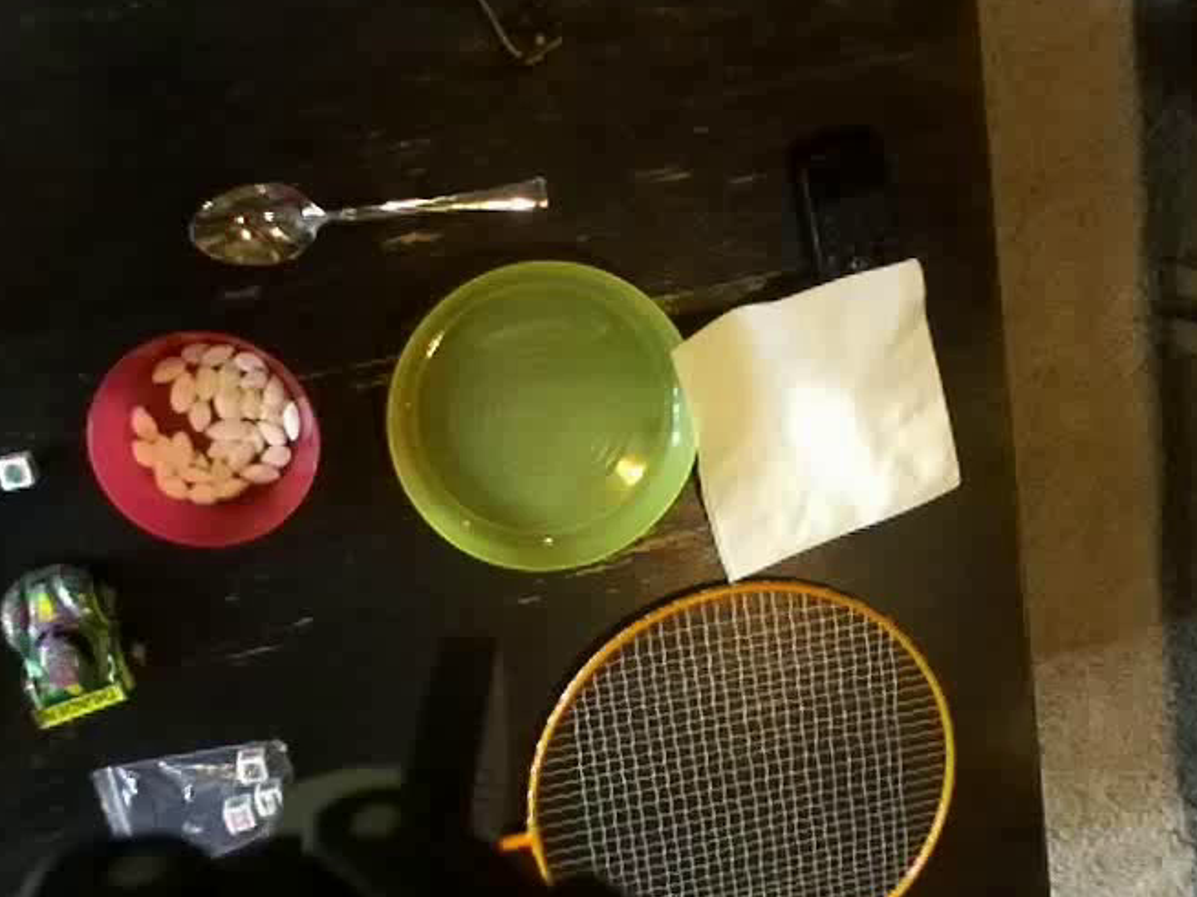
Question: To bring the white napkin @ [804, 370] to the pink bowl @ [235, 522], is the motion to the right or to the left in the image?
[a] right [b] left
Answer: [b]

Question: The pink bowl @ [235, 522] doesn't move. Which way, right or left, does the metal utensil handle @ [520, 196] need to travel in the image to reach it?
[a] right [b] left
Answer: [b]

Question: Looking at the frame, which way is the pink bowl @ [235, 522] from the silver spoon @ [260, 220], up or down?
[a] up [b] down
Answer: [b]

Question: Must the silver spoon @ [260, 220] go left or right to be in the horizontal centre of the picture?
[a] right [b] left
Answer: [a]

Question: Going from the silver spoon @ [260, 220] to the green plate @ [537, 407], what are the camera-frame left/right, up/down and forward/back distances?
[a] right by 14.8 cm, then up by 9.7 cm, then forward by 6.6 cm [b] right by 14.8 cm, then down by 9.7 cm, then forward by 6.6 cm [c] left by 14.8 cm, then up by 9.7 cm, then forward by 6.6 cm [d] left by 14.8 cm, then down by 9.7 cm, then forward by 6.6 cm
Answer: [b]

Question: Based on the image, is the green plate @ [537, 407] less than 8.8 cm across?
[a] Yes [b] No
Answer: [b]

